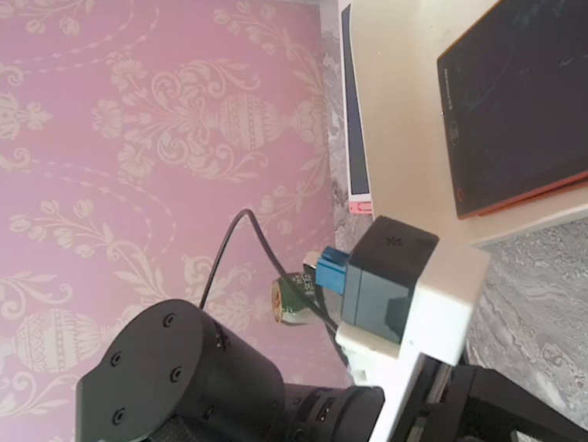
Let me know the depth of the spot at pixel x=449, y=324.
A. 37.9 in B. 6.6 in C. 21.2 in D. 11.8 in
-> B.
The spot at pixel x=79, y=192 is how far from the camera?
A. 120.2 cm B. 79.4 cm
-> B.
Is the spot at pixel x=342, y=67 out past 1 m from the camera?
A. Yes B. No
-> B.
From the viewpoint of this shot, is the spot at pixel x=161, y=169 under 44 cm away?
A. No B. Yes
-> A.
